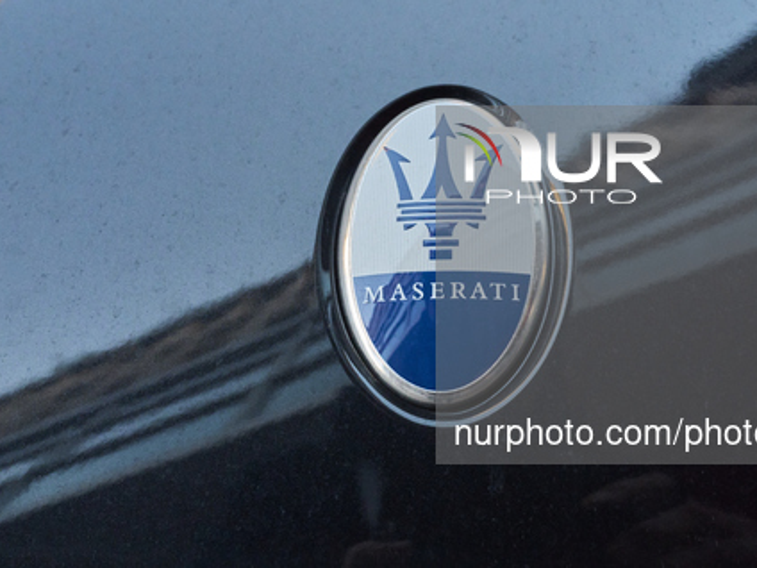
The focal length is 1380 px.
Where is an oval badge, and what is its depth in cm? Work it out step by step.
Position in the image: (441, 258)
Opposite edges: (438, 90), (449, 422)
Apparent size = √((449 − 438)² + (422 − 90)²) = 332 px
True size ≈ 8.0 cm
Distance = focal length × true size / apparent size = 1380 × 8.0 / 332 = 33.3 cm
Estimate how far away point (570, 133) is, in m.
0.334
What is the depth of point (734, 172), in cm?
33.1
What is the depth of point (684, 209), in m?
0.330
